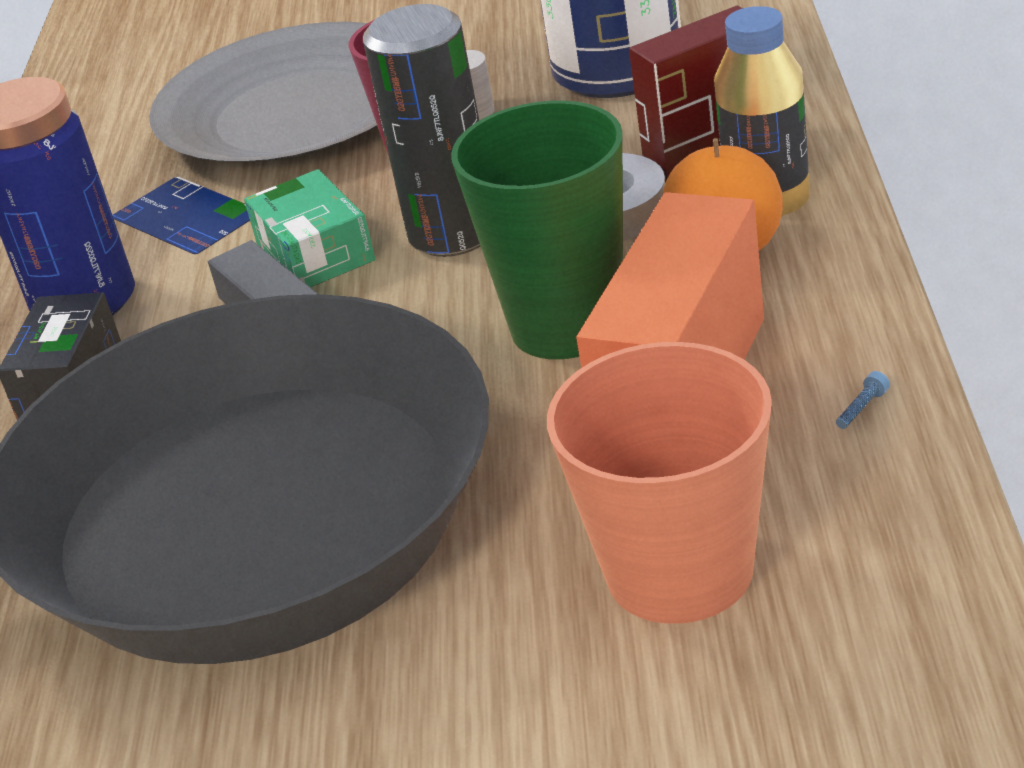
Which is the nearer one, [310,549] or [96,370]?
[310,549]

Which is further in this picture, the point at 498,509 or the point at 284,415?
the point at 284,415

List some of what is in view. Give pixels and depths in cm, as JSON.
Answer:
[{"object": "pan", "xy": [241, 476], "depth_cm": 86.6}, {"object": "bottle", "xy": [764, 100], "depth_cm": 94.0}]

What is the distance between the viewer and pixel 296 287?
95.0 centimetres

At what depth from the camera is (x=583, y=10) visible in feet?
3.550

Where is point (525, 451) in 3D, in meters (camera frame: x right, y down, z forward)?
(0.007, 0.032, 0.854)

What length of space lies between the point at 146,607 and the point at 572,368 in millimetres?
246

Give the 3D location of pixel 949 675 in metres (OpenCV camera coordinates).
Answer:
(0.173, 0.115, 0.701)

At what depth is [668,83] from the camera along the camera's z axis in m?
0.982

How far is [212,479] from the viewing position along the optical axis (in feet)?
2.845

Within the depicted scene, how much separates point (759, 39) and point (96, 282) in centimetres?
38.5

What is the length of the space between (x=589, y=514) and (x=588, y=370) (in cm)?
6.5

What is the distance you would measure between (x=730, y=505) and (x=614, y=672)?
8.8 cm

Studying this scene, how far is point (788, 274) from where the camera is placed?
0.937 m

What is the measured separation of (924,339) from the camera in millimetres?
875

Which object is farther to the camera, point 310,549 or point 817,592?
point 310,549

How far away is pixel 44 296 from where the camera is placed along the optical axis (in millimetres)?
960

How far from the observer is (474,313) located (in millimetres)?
954
